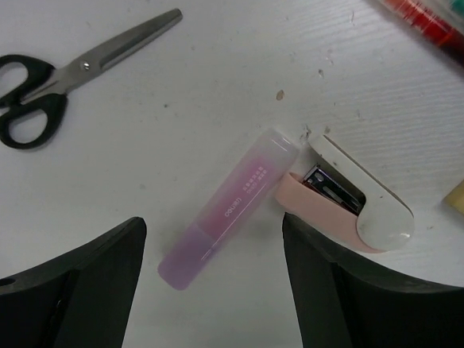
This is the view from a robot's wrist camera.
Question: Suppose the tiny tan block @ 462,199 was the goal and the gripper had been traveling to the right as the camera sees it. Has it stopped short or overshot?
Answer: stopped short

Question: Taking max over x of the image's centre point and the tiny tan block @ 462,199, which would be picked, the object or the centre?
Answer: the object

